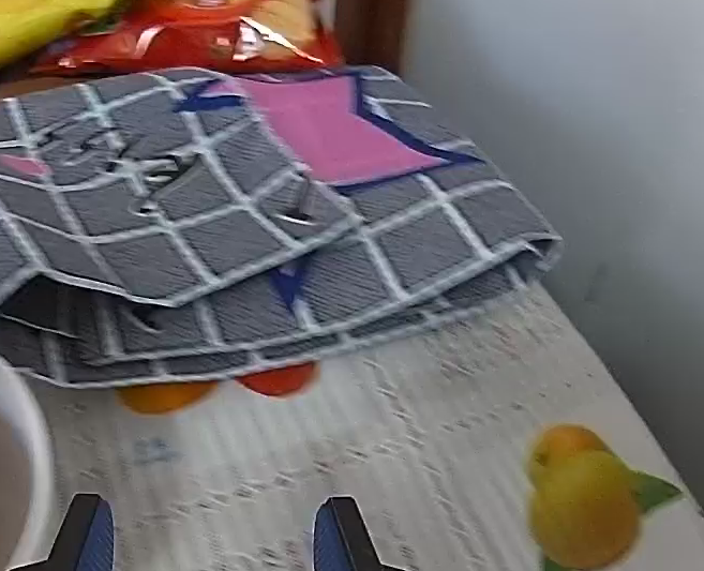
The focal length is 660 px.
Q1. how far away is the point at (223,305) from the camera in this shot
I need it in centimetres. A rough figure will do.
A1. 26

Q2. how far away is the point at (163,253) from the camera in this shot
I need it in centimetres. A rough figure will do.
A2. 26

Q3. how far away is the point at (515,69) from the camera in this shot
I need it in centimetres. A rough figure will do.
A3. 48

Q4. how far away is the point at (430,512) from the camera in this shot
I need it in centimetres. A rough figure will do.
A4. 23

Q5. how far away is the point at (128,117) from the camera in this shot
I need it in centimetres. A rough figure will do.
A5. 31

